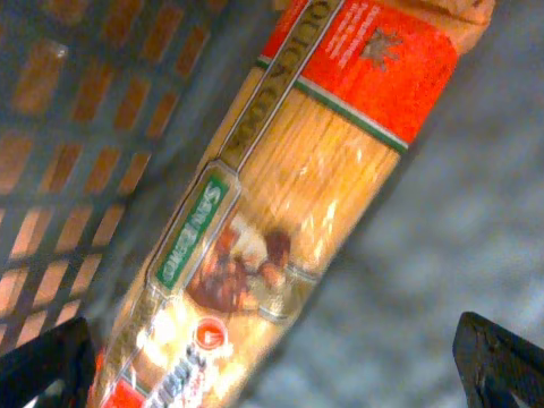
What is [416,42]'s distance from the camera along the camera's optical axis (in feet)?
0.494

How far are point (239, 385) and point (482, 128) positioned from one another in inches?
7.21

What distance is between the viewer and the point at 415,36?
0.150 m

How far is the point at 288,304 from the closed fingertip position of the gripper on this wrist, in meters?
0.095

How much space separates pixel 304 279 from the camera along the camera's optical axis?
0.185 meters

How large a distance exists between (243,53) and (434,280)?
0.156 metres

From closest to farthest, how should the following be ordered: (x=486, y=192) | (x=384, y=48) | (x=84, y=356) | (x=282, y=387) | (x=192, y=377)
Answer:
(x=84, y=356) < (x=384, y=48) < (x=486, y=192) < (x=192, y=377) < (x=282, y=387)

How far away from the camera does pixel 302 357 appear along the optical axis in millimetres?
213

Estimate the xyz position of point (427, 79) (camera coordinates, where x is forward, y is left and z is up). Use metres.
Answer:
(0.156, -0.067, 0.053)

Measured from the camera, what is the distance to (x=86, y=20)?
0.456 ft

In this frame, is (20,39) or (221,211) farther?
(221,211)

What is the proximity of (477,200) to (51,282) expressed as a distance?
226 millimetres

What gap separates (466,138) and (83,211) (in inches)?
7.70

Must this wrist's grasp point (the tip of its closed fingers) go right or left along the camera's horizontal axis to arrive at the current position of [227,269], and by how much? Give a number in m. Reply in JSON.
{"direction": "left", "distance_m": 0.023}

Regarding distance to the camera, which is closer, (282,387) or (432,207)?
(432,207)

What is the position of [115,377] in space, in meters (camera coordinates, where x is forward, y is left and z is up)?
(0.204, 0.087, -0.097)

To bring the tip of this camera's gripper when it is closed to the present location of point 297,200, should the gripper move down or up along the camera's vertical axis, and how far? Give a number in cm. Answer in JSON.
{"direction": "up", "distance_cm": 3.6}

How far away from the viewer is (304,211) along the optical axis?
0.573 ft

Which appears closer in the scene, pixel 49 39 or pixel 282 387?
pixel 49 39

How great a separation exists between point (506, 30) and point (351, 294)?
0.489 ft

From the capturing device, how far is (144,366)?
0.656 feet

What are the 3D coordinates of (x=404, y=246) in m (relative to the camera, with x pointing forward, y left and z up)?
(0.190, -0.068, -0.022)

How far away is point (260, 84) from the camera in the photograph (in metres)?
0.175

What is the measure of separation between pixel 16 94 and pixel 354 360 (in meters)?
0.200

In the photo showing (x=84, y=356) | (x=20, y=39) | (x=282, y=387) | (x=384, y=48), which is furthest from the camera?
(x=282, y=387)

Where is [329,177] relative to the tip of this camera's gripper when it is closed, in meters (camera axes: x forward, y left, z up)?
(0.075, -0.026, 0.046)

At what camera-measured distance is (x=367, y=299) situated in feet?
0.649
